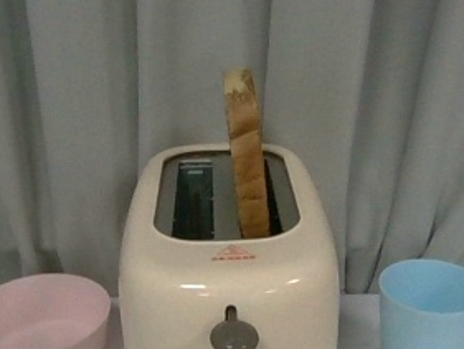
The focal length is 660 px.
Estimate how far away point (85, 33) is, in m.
0.470
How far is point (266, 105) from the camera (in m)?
0.502
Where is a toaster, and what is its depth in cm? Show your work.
Pixel: (230, 316)
Edge pixels: (121, 317), (337, 317)
Size in the image = 337 - 121 = 216 px
Real size: about 12.2 cm
Depth = focal length * real size / size in the image = 660 * 12.2 / 216 = 37.3 cm
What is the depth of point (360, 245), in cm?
57.9
